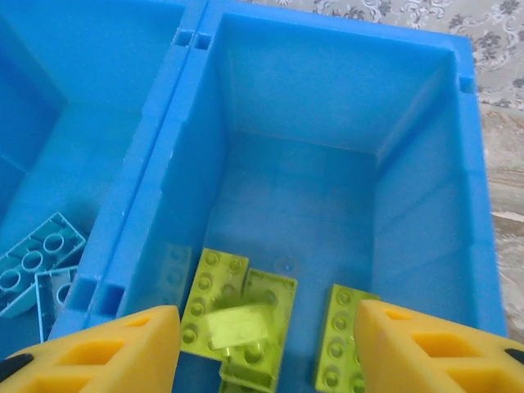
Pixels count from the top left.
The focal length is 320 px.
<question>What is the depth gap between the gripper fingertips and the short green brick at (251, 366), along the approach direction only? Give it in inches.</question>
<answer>It's 2.0 inches.</answer>
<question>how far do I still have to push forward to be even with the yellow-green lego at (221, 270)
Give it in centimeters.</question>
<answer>It's 9.9 centimeters.</answer>
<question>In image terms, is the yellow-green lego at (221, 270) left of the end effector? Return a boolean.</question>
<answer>true</answer>
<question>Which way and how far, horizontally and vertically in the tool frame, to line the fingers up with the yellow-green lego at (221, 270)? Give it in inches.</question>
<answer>Go 1.1 inches left and 2.4 inches down.</answer>
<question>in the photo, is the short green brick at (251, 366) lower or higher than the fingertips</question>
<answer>In the photo, the short green brick at (251, 366) appears lower than the fingertips.</answer>
